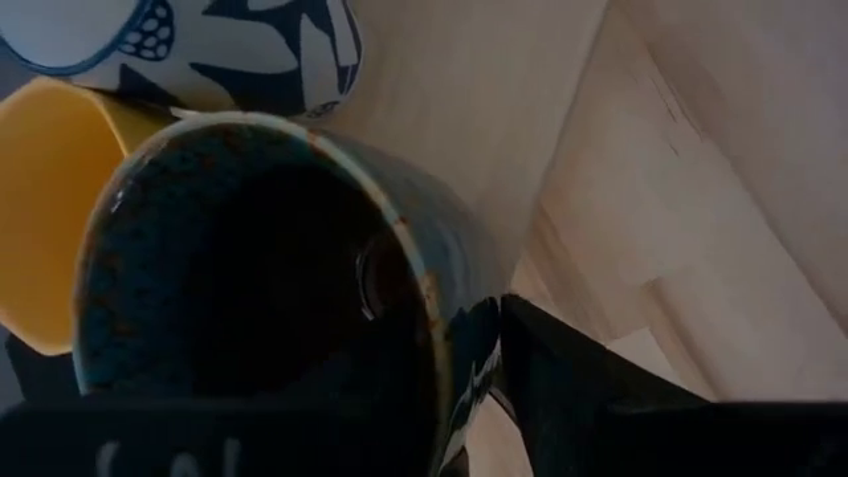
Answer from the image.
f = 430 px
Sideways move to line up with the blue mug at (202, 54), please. Left: 3.0 inches.
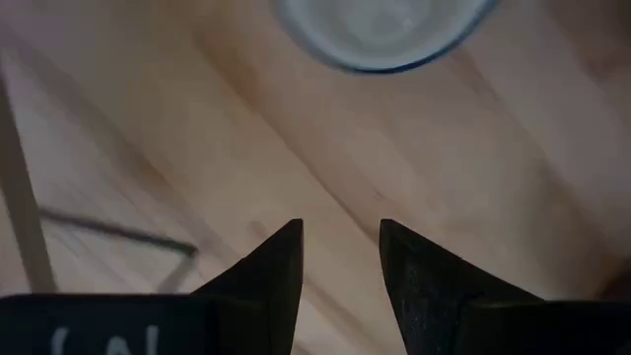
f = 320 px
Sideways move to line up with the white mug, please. Right: 1.0 inches.
